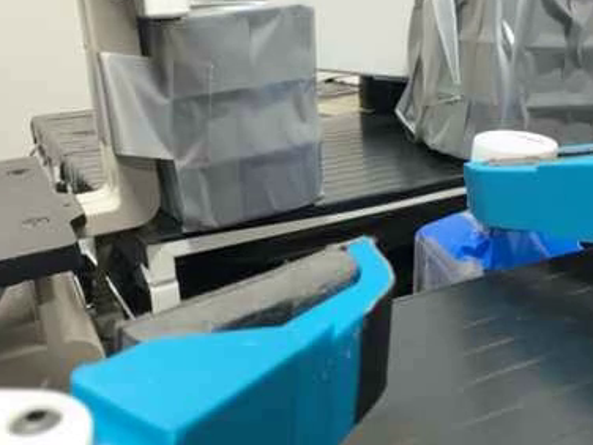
> depth from camera for point (322, 215)
Report lengths in inches. Roughly is fine. Say it as you would aloud.
Sixteen inches
> Check whether the bottle at (477, 250) lies at a greater depth than point (439, 434). True or false?
True
> Please report the distance between the lens and point (205, 32). Report lengths in inches. Roughly is fine. Say it as you would aloud.
Thirteen inches
> Compute the depth of point (442, 33) in camera coordinates. Report lengths in inches. Roughly is fine. Say it as you would aloud.
Fifteen inches
> Judging by depth only, is point (516, 351) nearer to the viewer than point (436, 131)? True or false?
True
